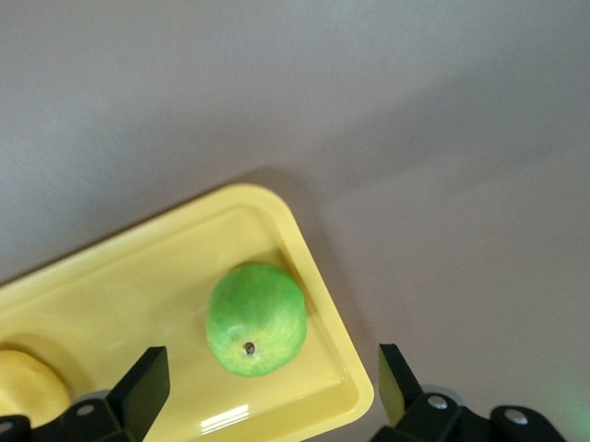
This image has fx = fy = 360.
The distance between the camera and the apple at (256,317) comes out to 249mm.
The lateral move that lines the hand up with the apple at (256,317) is 17mm left.
